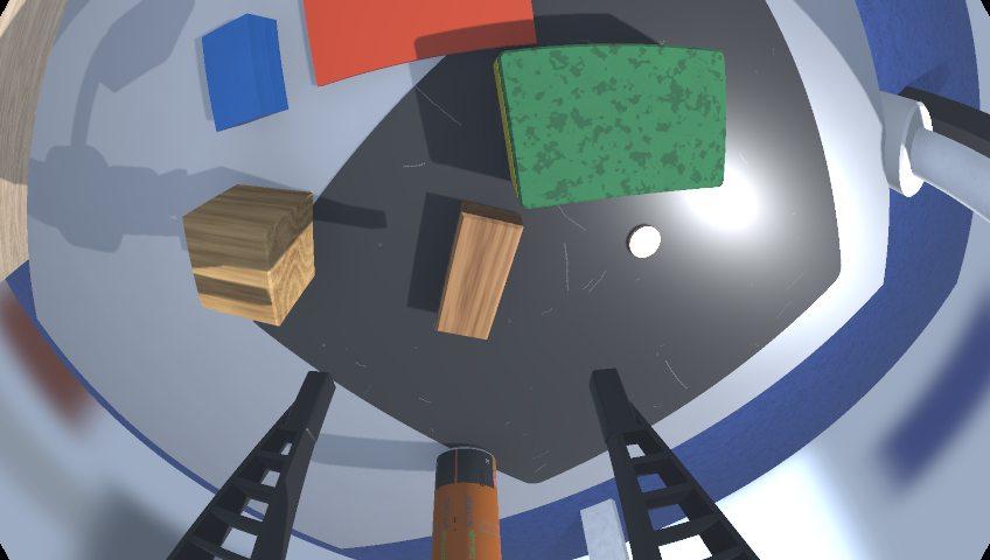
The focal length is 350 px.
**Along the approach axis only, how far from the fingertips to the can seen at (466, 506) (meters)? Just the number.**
0.026

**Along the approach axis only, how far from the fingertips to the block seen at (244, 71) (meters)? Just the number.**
0.063

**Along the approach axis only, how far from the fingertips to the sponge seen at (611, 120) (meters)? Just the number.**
0.050

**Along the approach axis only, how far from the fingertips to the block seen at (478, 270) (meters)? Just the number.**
0.069

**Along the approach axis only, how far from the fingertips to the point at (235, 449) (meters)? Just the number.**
0.081

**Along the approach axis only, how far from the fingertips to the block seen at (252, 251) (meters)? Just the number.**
0.037

